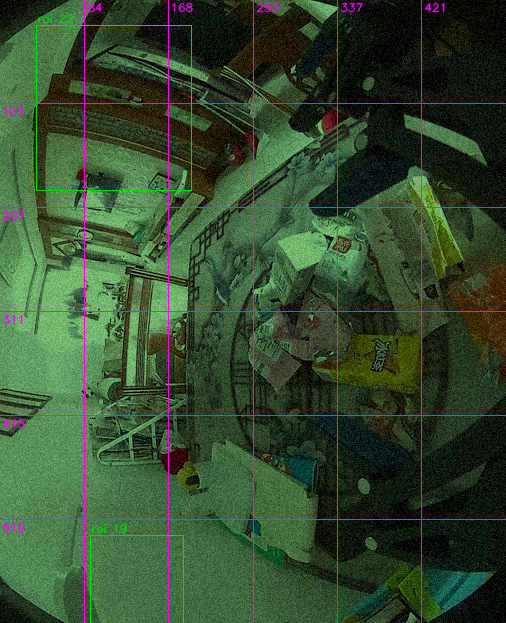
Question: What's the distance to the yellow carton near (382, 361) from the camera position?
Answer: approx. 227 mm

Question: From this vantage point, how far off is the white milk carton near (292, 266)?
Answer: approx. 298 mm

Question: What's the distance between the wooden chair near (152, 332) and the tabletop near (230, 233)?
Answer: approx. 397 mm

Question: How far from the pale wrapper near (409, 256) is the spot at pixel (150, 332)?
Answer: approx. 725 mm

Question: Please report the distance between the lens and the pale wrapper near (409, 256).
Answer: approx. 176 mm

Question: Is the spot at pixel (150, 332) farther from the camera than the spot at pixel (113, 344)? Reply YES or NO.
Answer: NO

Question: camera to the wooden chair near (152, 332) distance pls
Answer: approx. 735 mm

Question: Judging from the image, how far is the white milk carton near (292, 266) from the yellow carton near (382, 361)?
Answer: approx. 160 mm

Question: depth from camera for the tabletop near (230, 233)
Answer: approx. 618 mm

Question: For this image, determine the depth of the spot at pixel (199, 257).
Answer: approx. 751 mm

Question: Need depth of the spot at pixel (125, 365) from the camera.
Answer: approx. 664 mm

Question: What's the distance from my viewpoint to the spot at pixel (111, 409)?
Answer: approx. 1501 mm

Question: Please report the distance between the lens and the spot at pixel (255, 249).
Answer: approx. 518 mm

